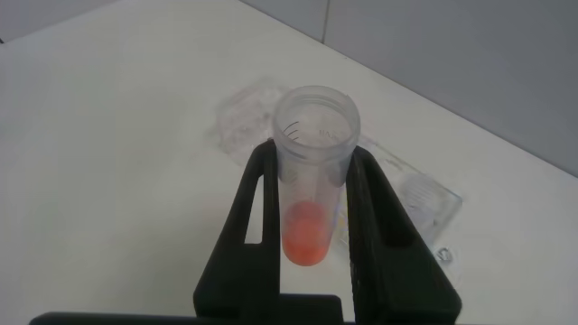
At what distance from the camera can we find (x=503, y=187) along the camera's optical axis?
33.0 cm

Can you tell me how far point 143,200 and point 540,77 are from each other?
1.484 ft

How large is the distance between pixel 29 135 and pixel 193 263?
31.4 cm

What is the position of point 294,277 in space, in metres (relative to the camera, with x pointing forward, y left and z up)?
(0.276, -0.007, -0.106)

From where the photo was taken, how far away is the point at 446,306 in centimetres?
6.5

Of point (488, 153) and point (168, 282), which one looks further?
point (488, 153)

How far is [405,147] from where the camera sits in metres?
0.366

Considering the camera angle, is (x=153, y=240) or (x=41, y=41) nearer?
(x=153, y=240)

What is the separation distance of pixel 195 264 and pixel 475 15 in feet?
1.288

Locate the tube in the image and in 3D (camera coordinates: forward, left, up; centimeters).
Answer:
(312, 171), at (11.6, -1.0, -0.2)

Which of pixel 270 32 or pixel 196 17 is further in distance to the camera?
pixel 196 17

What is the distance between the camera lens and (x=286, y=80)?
1.475 feet

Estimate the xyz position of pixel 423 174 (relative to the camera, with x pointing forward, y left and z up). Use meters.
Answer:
(0.340, -0.159, -0.010)

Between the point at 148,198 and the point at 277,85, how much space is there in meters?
0.241

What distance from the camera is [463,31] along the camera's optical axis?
330 millimetres

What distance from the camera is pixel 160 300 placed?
0.270 meters

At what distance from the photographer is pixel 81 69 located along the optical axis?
482 millimetres

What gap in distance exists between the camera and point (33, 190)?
0.346 meters
